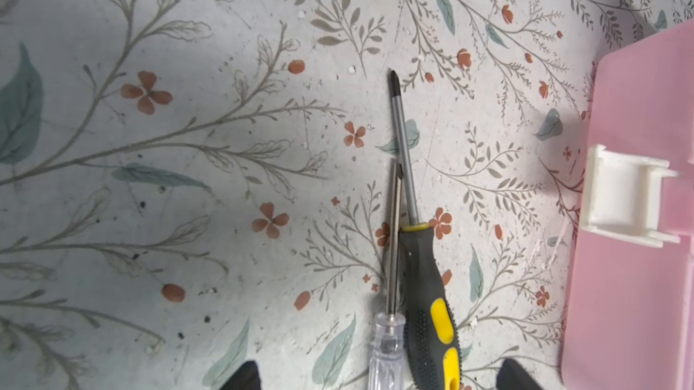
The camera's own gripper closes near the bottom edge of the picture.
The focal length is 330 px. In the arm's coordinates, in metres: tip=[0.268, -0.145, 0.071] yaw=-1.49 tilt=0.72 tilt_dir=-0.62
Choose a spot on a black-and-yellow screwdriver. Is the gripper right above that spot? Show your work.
Black-and-yellow screwdriver: pixel (429, 319)
Where the gripper would land: (308, 322)
Error right in the picture ≈ 0.052 m
Error up in the picture ≈ -0.001 m
Picture right, in the arm's axes = (cos(yaw), sin(yaw)) = (cos(-1.49), sin(-1.49)) = (0.081, -0.997)
Picture up, in the arm's axes = (-sin(yaw), cos(yaw)) = (0.997, 0.081)
Move = error right × picture right + error up × picture up = 0.052 × (0.081, -0.997) + (-0.001) × (0.997, 0.081) = (0.003, -0.052) m
Target = tip + move = (0.268, -0.145) + (0.003, -0.052) = (0.271, -0.197) m
Distance to move = √(0.003² + (-0.052)²) = 0.052 m
Lined up (within 0.02 m)? 0.052 ≥ 0.02, so no
